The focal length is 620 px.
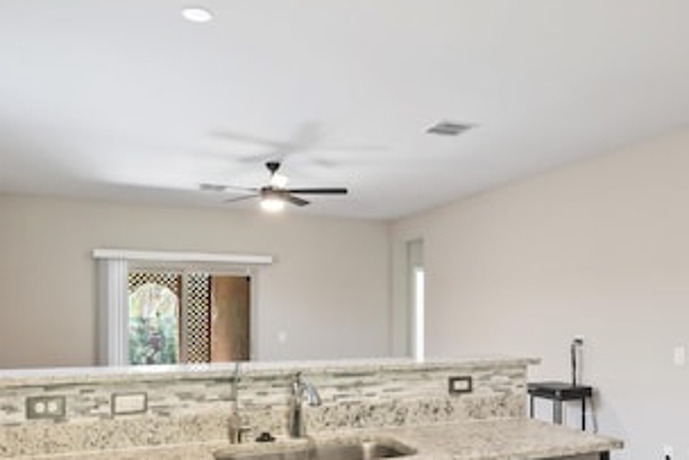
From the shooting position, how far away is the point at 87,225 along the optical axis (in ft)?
24.7

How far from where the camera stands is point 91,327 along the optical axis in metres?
7.38

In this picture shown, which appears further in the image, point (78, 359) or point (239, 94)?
point (78, 359)

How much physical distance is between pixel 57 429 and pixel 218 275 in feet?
19.4

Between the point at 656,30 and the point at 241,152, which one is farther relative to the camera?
the point at 241,152

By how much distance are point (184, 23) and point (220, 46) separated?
0.26m

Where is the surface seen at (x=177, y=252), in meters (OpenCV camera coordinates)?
(-2.00, 0.32, 7.75)

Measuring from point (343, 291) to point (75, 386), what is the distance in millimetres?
6365

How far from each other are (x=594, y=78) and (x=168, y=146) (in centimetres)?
321

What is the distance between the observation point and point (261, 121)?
446 centimetres

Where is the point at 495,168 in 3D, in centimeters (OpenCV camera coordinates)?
(141, -53, 580)

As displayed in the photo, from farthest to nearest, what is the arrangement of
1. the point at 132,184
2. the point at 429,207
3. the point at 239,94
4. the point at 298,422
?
the point at 429,207 → the point at 132,184 → the point at 239,94 → the point at 298,422

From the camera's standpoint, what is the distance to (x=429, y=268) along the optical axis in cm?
789

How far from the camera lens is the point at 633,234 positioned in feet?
15.8

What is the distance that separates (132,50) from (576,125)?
2931 mm

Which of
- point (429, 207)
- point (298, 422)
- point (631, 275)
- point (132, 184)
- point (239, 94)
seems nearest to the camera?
point (298, 422)

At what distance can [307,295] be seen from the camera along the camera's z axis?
8379mm

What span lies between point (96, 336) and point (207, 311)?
1337 millimetres

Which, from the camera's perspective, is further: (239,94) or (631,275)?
(631,275)

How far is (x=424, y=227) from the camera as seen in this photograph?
8.12 m

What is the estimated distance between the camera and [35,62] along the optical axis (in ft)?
11.5

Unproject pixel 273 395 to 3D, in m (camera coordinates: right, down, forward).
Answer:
(-0.29, 0.69, 2.53)

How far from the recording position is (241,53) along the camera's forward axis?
3.34 m
